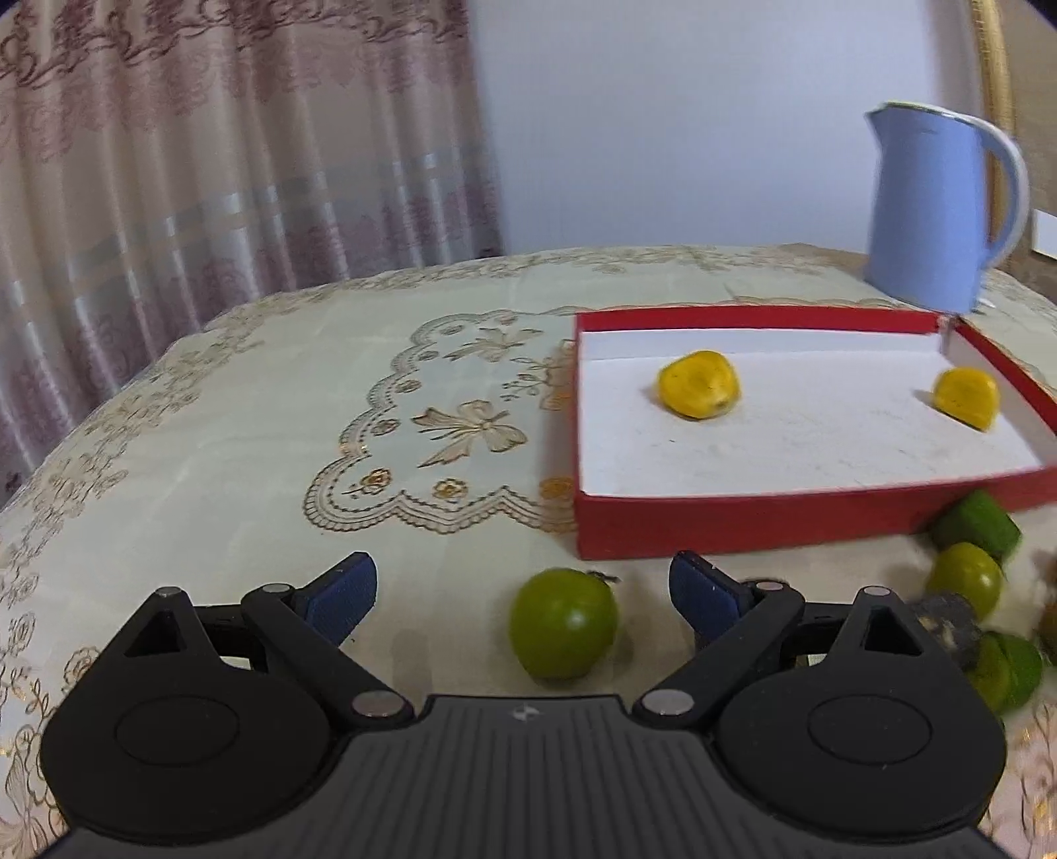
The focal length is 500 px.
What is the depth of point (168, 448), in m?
0.313
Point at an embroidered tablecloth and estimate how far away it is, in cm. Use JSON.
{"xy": [330, 430], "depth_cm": 30.4}
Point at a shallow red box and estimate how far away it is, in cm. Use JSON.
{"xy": [739, 526], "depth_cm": 17.2}
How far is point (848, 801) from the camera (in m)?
0.035
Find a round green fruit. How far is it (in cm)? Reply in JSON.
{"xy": [563, 625], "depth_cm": 14.0}
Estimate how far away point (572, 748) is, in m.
0.052
